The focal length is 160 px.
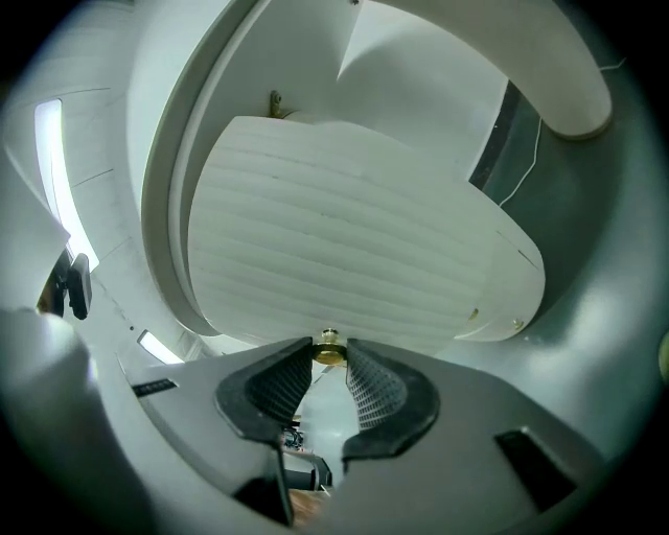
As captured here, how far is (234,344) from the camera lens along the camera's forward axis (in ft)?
6.48

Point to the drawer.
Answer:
[346, 251]
